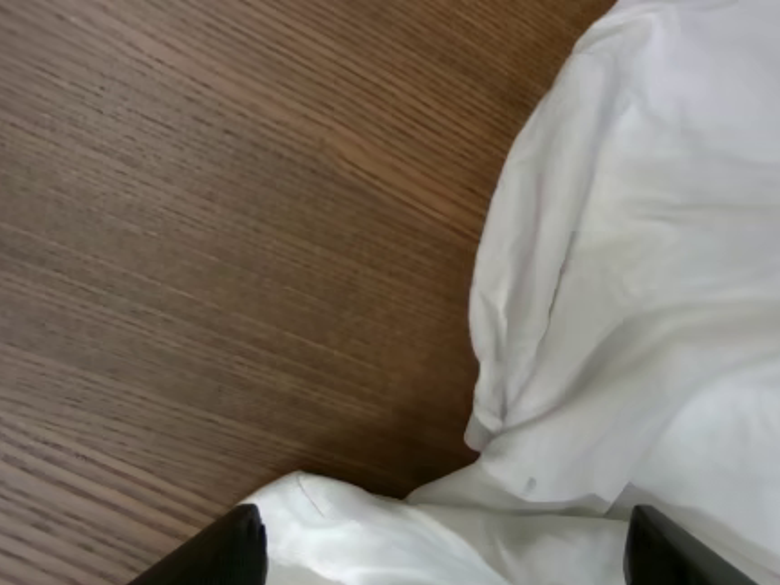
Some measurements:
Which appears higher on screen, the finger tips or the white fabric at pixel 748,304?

the white fabric at pixel 748,304

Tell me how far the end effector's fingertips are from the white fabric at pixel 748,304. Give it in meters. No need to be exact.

0.18 metres

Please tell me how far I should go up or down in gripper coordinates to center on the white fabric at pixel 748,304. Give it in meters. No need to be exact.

0.02 metres down

